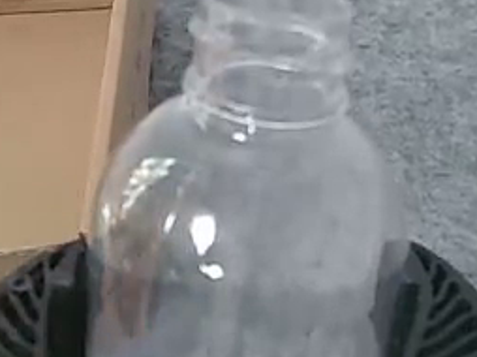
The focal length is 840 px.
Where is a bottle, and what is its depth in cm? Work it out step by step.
Pixel: (243, 218)
Opposite edges: (89, 257), (380, 264)
Apparent span = √((380 - 89)² + (264 - 257)²) = 291 px
Actual span ≈ 4.1 cm
Depth = focal length × actual span / apparent span = 840 × 4.1 / 291 = 11.8 cm
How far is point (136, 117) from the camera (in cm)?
28.5
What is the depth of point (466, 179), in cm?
28.4
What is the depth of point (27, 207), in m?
0.294
